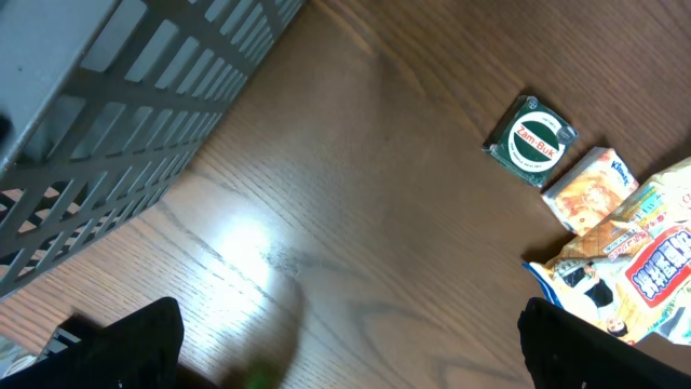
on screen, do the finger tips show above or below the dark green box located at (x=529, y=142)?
Below

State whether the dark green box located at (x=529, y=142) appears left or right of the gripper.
Right

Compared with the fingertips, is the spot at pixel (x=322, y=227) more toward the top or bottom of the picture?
Top

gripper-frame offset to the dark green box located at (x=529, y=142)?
Right 6.7 in; down 1.1 in; forward 9.7 in

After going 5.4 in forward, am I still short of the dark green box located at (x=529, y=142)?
Yes

